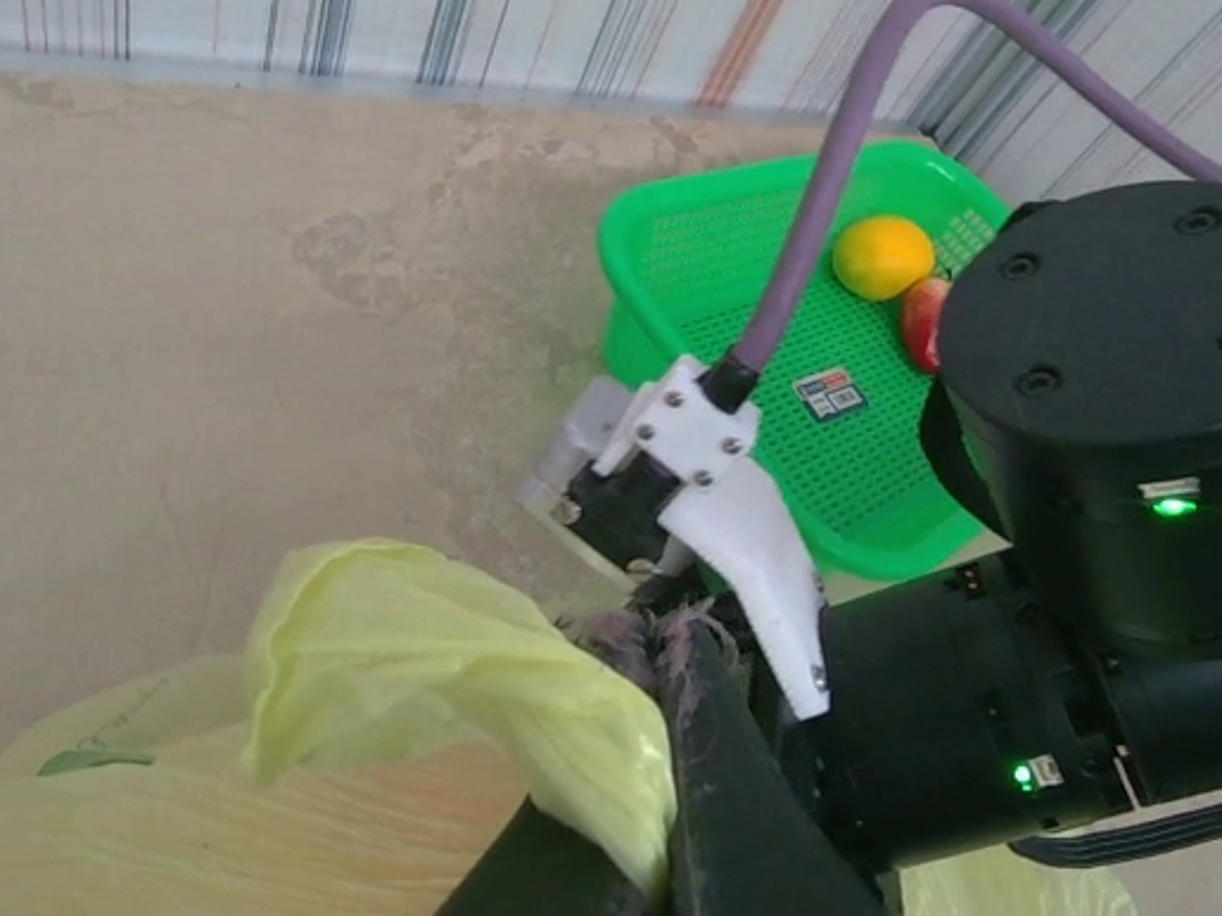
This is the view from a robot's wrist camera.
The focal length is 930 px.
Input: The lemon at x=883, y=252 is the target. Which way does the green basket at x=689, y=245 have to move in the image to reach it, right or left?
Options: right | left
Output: right
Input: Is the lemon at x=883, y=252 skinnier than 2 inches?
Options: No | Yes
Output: No
